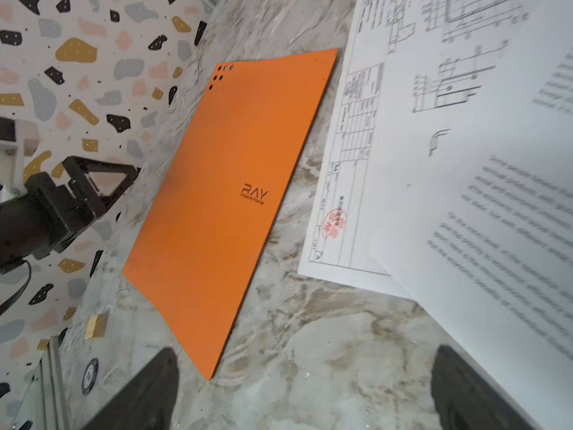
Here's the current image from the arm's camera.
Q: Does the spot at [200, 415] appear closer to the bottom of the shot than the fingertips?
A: Yes.
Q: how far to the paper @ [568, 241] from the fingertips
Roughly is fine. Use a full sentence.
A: Measured from the fingertips, the paper @ [568, 241] is 0.13 m away.
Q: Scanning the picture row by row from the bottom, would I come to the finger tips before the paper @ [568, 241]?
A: Yes.
